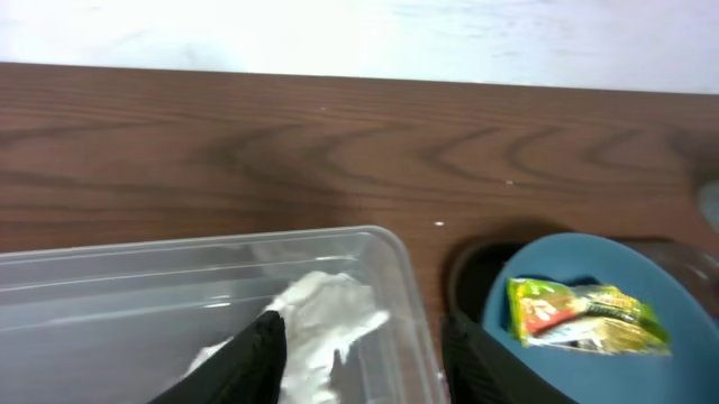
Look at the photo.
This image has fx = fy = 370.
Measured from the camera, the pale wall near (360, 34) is 13.7 inches away.
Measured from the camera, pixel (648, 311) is 11.6 inches away.
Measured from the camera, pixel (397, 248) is 7.8 inches away.
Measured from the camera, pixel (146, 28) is 12.2 inches away.
